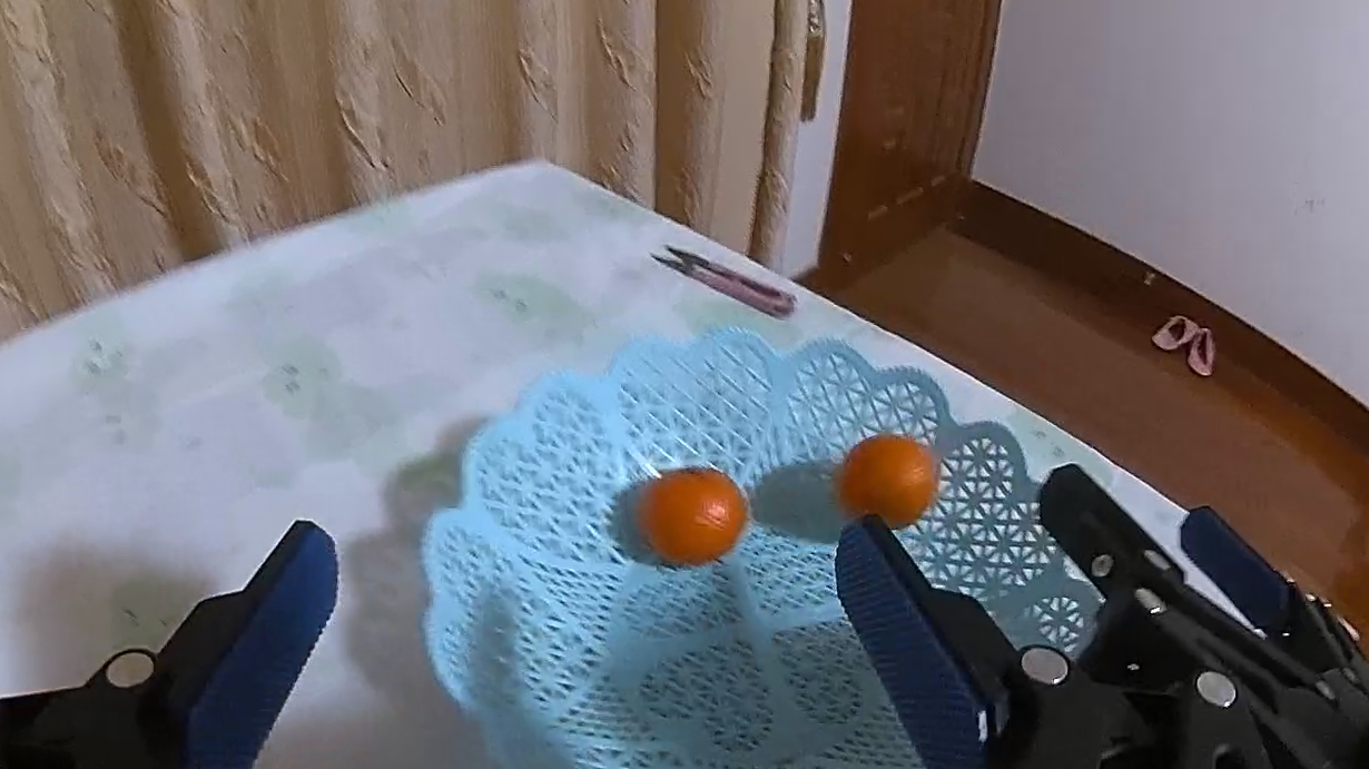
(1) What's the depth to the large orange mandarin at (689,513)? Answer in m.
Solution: around 0.231 m
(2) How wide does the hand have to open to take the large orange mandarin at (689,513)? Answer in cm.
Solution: around 4.0 cm
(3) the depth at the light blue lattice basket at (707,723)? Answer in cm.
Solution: around 19.2 cm
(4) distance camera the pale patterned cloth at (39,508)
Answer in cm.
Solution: around 25.3 cm
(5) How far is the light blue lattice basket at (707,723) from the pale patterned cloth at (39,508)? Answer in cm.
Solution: around 32.0 cm
